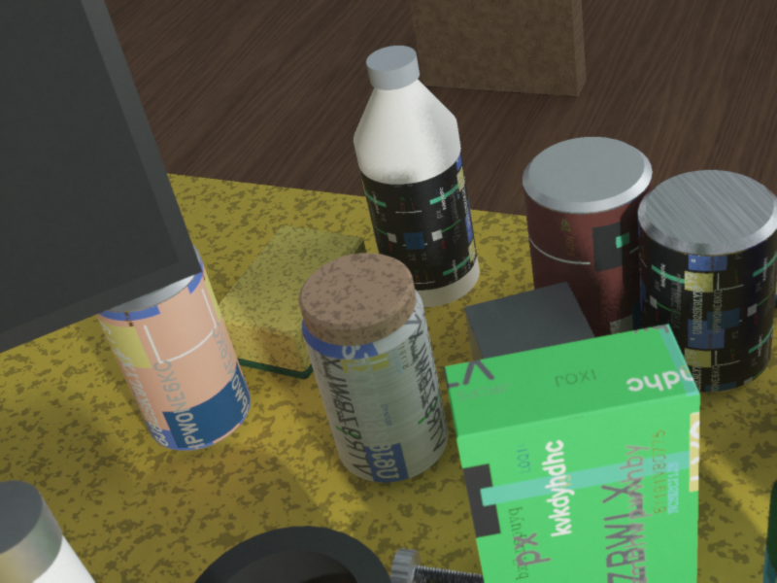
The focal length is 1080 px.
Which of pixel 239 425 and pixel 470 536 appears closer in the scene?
pixel 470 536

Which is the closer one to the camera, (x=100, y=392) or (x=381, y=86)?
(x=381, y=86)

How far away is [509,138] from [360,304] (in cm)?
166.3

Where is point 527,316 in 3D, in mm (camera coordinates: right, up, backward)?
(78, -14, -611)

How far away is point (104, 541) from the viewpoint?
2.031 ft

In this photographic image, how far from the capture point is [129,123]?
0.486m

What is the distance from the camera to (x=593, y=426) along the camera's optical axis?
388 millimetres

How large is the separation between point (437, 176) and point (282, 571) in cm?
25.7

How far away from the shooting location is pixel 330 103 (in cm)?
239.1

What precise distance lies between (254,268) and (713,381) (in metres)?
0.302

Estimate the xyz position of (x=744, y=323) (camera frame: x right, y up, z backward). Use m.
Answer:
(0.193, -0.017, -0.588)

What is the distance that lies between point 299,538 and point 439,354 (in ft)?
0.624

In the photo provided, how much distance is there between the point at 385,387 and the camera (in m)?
0.562

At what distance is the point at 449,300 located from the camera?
2.377 feet

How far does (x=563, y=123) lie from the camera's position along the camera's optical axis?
7.115 ft

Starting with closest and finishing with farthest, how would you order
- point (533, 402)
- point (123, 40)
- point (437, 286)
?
1. point (533, 402)
2. point (437, 286)
3. point (123, 40)

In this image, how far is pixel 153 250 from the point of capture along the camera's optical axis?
0.526 metres
